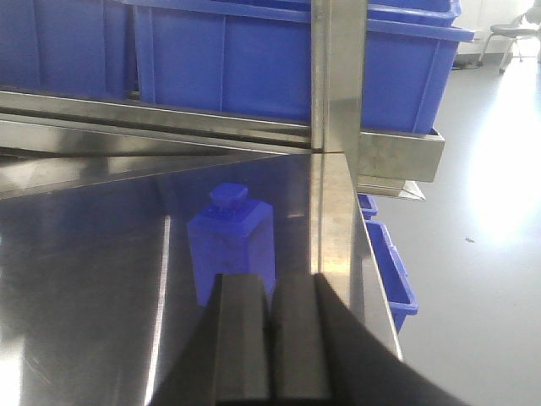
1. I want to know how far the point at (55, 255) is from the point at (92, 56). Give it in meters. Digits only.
0.403
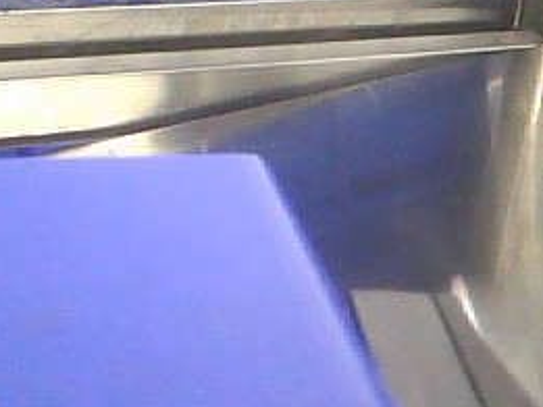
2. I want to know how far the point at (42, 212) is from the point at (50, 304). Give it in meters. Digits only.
0.023
